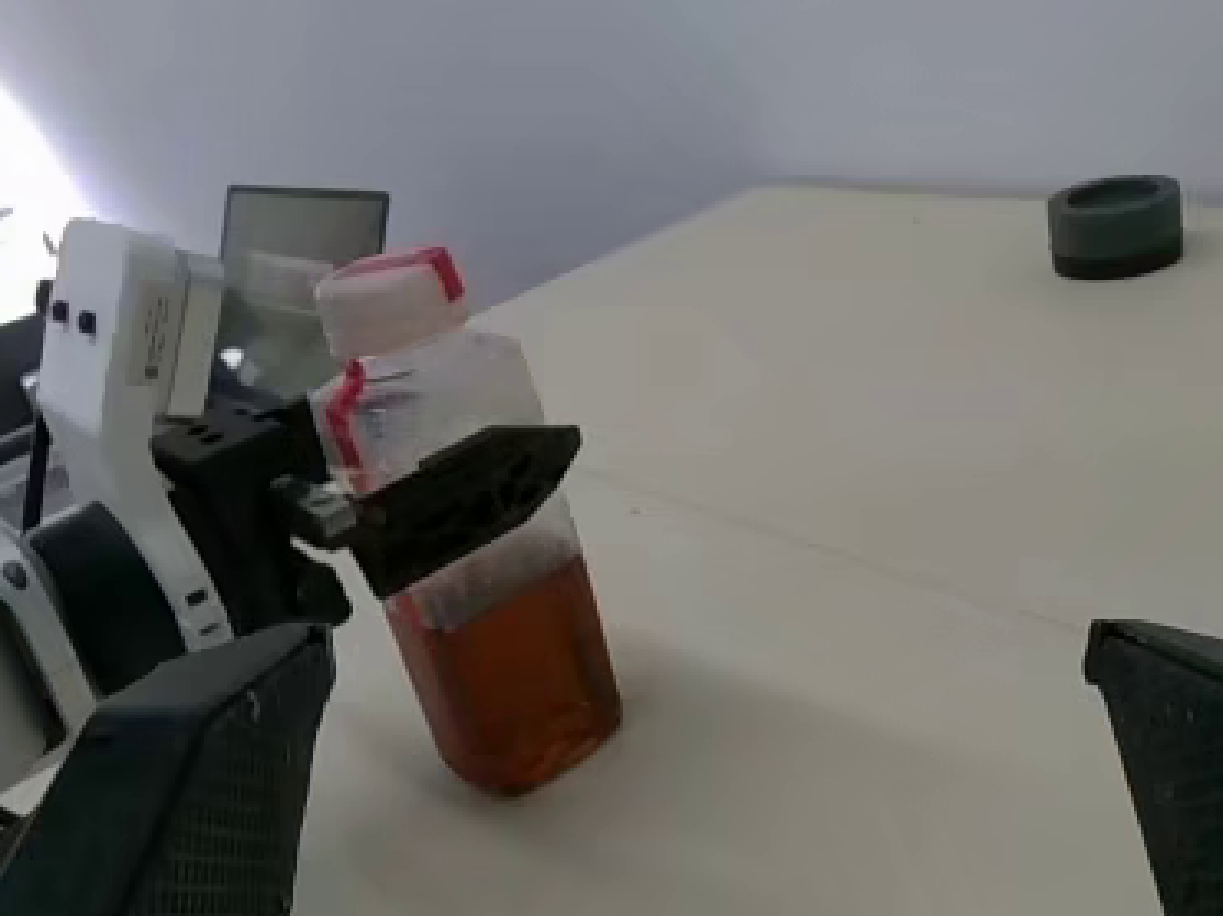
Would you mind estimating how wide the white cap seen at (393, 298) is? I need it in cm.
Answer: 2.3 centimetres.
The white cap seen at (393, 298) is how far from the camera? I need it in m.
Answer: 0.334 metres.
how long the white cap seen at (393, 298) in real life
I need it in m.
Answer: 0.037 metres.
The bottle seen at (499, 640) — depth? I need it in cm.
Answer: 37.4 centimetres.
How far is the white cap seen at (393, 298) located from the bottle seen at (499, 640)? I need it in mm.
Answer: 103 millimetres.
